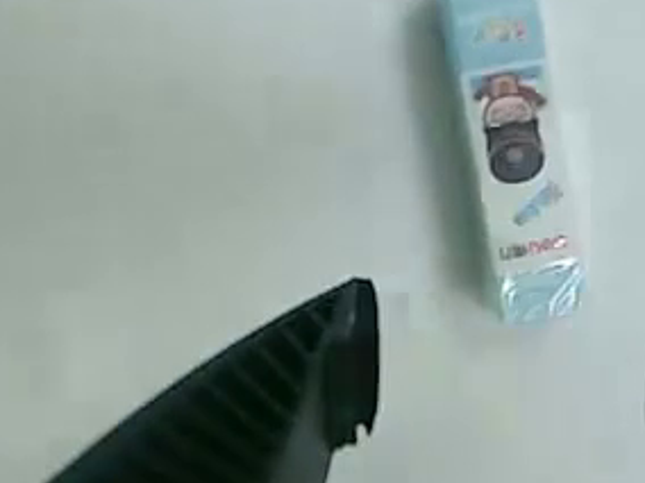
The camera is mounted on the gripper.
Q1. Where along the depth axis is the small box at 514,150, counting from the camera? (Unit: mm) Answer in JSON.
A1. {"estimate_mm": 189}

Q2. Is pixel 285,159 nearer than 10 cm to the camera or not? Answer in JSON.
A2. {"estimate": false}

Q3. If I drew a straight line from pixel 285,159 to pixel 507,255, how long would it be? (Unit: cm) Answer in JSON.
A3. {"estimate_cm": 4.6}

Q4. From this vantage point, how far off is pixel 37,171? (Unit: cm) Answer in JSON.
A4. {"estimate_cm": 19.8}

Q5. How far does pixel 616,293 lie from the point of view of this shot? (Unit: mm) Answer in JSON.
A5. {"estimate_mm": 206}

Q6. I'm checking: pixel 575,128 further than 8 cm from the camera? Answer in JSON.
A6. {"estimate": true}

